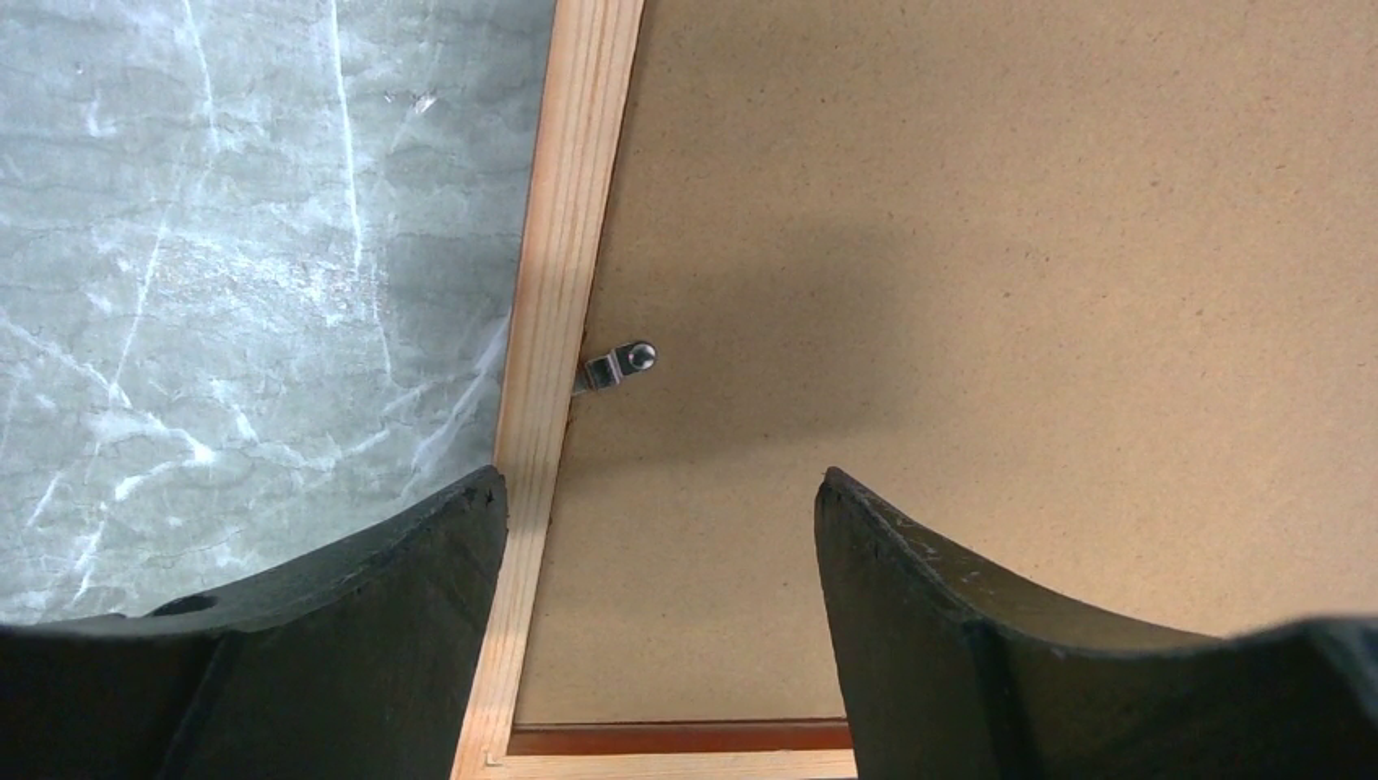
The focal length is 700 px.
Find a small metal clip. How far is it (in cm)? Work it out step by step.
Location: (600, 374)
Endpoints: (574, 386), (653, 348)
Apparent size = √((653 - 574)² + (386 - 348)²) = 88 px
True size ≈ 2.0 cm
Distance = focal length × true size / apparent size = 700 × 2.0 / 88 = 15.9 cm
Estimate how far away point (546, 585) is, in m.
0.18
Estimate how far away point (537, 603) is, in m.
0.18
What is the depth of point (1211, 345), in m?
0.19
